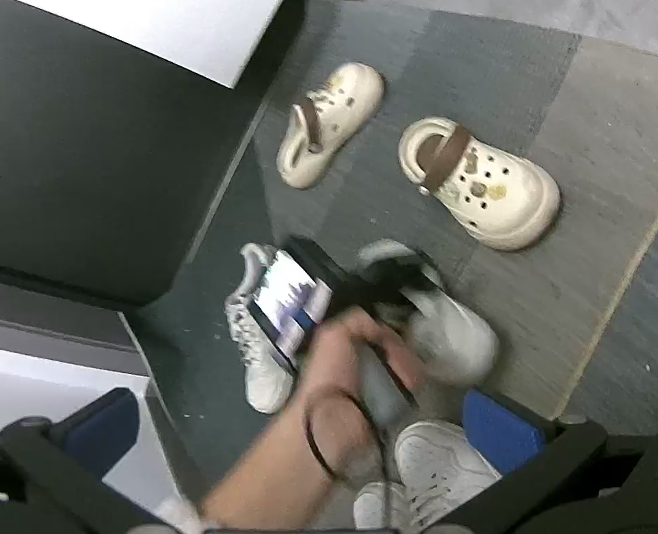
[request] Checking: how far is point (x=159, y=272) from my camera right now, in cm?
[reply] 122.7 cm
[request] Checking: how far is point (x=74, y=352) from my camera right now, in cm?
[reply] 100.1 cm
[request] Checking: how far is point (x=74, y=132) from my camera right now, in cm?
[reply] 97.2 cm
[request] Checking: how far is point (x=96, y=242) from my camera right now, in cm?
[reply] 111.4 cm
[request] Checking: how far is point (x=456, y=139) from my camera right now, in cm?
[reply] 57.3 cm
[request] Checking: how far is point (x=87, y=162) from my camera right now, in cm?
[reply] 101.6 cm
